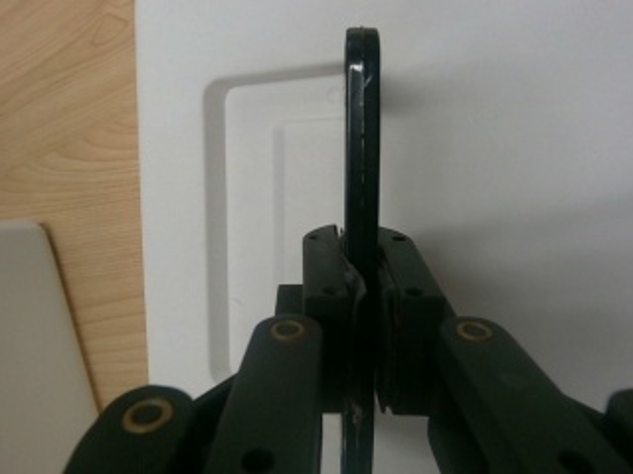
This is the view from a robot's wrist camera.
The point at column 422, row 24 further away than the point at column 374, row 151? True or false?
true

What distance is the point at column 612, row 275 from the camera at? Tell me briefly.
Estimated at 13.0 cm.

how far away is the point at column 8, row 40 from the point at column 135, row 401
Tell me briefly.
Somewhere around 33.0 cm.

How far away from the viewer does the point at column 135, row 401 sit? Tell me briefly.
Somewhere near 5.8 cm.

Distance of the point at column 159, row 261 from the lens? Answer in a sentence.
It's about 16.7 cm away.

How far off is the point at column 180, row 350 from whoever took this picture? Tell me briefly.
About 16.8 cm from the camera.

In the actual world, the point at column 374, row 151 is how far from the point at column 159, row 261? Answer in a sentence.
I'd say 11.6 cm.

